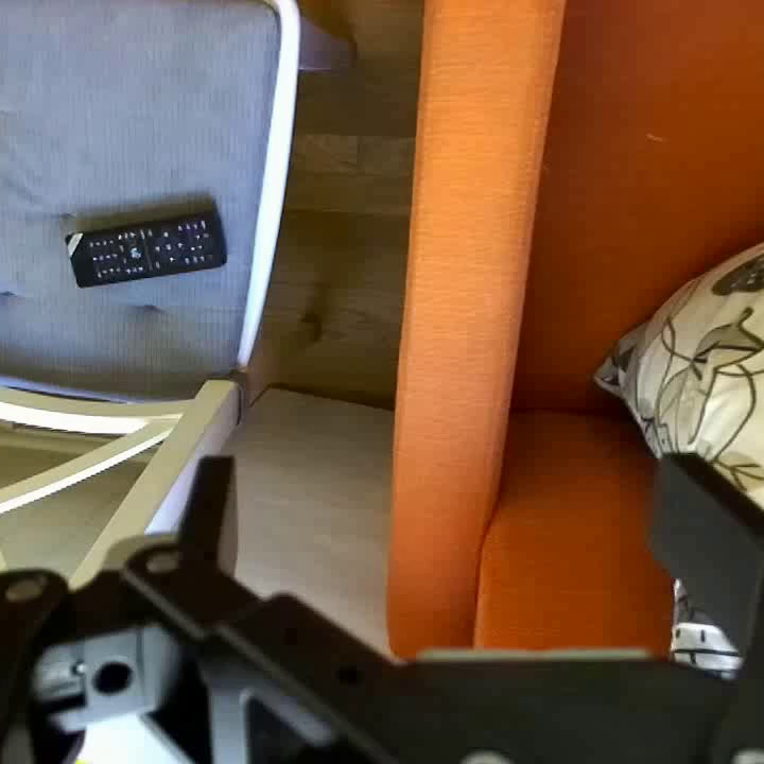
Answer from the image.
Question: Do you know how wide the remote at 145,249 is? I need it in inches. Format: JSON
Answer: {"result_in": 2.1}

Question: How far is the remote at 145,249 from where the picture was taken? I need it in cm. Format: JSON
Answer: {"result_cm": 75.4}

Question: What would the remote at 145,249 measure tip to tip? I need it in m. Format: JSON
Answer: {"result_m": 0.158}

